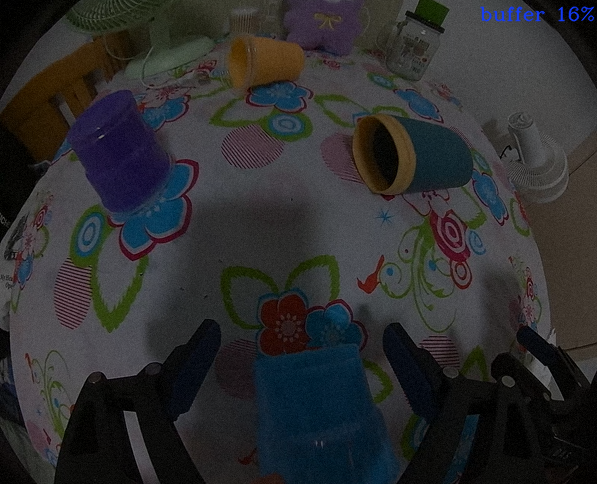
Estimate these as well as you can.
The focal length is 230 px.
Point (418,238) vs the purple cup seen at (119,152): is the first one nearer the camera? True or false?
False.

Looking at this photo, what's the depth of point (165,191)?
Approx. 15.1 cm.

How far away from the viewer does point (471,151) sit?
Approx. 24.1 cm.

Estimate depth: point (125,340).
Approx. 11.4 cm.

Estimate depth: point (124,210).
Approx. 13.3 cm.

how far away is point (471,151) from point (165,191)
Approx. 38.5 cm.

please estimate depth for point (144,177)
Approx. 12.6 cm.

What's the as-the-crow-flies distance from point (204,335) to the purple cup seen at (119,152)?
Approx. 12.3 cm.

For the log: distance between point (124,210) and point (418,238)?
Approx. 23.4 cm.

